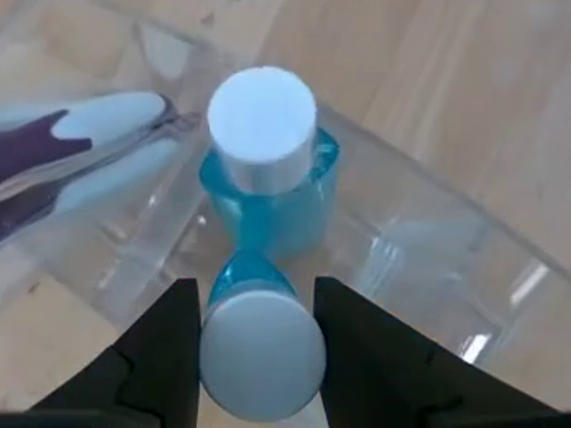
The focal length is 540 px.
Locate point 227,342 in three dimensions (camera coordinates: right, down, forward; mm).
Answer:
(-10, 22, 91)

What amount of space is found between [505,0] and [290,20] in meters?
0.082

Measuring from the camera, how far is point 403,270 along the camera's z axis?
0.209 metres

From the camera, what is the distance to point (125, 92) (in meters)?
0.200

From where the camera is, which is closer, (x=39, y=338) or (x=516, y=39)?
(x=39, y=338)

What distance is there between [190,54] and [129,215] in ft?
0.219

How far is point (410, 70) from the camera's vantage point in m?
0.213

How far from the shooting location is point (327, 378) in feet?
0.307

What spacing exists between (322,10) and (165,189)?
9.1 cm

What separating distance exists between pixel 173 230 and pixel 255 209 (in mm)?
62

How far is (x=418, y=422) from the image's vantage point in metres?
0.064

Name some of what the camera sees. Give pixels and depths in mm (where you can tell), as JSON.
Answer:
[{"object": "clear cup", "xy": [463, 257]}, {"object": "teal tube", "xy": [260, 345], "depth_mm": 92}]

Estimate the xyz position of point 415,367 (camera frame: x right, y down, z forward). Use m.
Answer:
(0.016, 0.020, 0.073)

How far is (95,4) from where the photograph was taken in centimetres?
20.2

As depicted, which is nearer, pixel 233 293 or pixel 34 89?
pixel 233 293

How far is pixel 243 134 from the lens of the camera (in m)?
0.125

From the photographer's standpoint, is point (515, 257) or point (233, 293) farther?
point (515, 257)

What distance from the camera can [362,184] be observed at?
0.209 m
